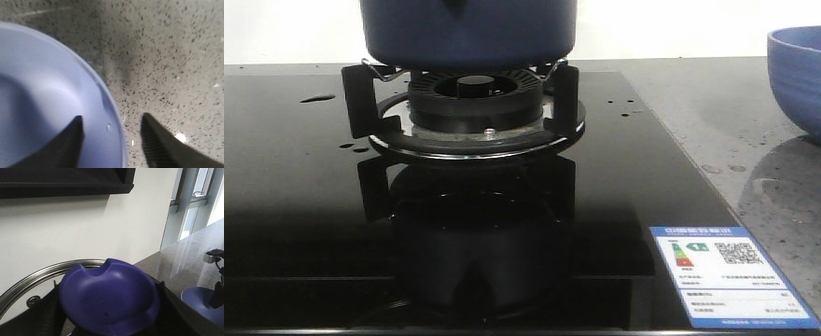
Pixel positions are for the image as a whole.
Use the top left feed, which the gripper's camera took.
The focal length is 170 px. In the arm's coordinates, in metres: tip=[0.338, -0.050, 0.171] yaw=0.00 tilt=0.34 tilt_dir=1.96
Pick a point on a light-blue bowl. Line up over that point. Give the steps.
Light-blue bowl: pixel (46, 105)
Where the gripper would land: (114, 126)
Error right in the picture ~ -0.070 m
Error up in the picture ~ 0.008 m
Picture right, in the arm's axes = (cos(yaw), sin(yaw)) = (cos(0.00), sin(0.00)) = (1.000, 0.000)
Picture up, in the arm's axes = (-sin(yaw), cos(yaw)) = (0.000, 1.000)
Move = error right * picture right + error up * picture up = -0.070 * (1.000, 0.000) + 0.008 * (0.000, 1.000) = (-0.070, 0.008) m
Goal = tip + move = (0.338, -0.050) + (-0.070, 0.008) = (0.268, -0.042) m
Length of the move = sqrt((-0.070)**2 + 0.008**2) = 0.070 m
Already lined up (within 0.02 m)? 0.070 >= 0.02, so no
